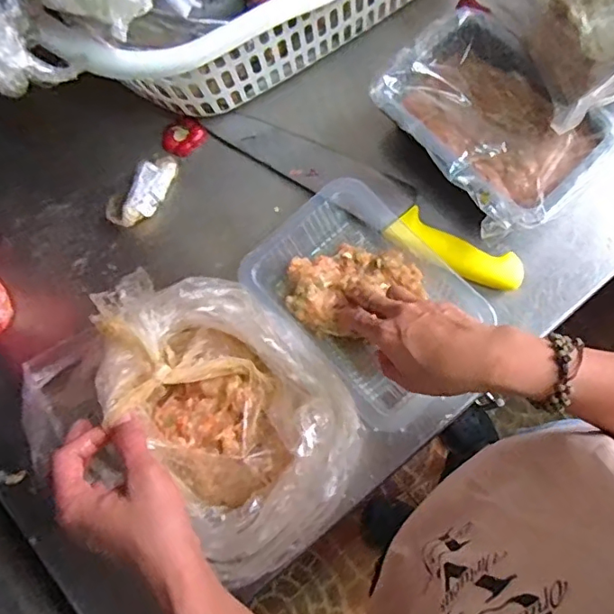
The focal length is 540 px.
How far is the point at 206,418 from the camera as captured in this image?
0.462 metres

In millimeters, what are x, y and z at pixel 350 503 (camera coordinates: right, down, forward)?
(40, 168, 457)

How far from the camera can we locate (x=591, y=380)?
340 millimetres

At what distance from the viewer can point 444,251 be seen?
1.567ft

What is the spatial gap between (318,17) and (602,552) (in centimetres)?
46.2

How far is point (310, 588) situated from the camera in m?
1.180

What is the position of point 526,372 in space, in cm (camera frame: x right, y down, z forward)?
(14.7, 4.4, 33.7)

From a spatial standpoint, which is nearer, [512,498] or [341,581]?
[512,498]

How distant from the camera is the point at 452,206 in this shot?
521 millimetres

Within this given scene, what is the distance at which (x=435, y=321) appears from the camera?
0.377 metres

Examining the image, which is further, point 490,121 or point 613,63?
point 490,121

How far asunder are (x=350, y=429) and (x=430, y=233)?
0.193 metres

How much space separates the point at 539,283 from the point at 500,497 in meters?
0.218

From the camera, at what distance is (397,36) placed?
1.843 feet

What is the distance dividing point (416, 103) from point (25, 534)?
19.88 inches

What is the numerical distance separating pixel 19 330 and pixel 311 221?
0.291 metres

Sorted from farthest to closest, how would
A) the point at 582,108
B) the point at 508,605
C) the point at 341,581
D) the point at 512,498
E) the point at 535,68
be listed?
1. the point at 341,581
2. the point at 535,68
3. the point at 582,108
4. the point at 512,498
5. the point at 508,605

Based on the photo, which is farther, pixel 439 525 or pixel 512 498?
pixel 439 525

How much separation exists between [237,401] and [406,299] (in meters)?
0.163

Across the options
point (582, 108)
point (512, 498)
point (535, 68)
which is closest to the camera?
point (512, 498)

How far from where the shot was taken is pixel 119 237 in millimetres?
557

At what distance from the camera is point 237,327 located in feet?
1.531

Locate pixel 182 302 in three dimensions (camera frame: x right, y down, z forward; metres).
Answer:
(-0.095, -0.003, 0.460)
